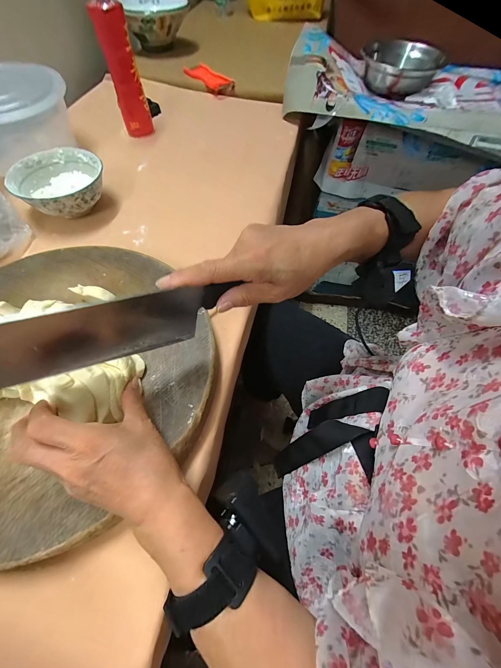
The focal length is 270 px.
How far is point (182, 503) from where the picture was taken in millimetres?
208

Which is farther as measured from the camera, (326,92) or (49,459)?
(326,92)

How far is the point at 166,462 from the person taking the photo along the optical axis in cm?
22.0

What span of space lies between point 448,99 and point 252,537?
0.96 meters

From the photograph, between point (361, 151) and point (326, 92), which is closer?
point (326, 92)

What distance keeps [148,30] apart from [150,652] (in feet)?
4.33

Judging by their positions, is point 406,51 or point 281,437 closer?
point 406,51

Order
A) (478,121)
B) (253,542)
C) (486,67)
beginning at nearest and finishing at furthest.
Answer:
(253,542)
(478,121)
(486,67)

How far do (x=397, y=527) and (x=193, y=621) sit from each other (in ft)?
0.51

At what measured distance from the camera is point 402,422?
0.764 ft

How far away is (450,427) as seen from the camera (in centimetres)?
18.4

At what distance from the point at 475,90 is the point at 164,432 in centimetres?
107.9

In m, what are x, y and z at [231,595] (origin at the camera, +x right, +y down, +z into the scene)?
(-0.013, 0.183, 0.188)

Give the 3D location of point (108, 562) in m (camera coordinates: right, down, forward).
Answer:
(-0.132, 0.210, 0.247)

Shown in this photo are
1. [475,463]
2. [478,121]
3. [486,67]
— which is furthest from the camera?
[486,67]

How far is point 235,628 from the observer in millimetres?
183

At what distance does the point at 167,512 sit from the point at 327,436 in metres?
0.18

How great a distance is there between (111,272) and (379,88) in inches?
31.86

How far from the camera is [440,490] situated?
180 millimetres

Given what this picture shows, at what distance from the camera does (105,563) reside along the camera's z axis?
246 millimetres

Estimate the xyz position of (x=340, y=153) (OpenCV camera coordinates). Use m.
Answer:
(0.242, -0.490, 0.723)

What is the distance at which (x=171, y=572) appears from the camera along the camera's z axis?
0.20 metres

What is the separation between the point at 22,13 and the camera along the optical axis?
2.306 feet
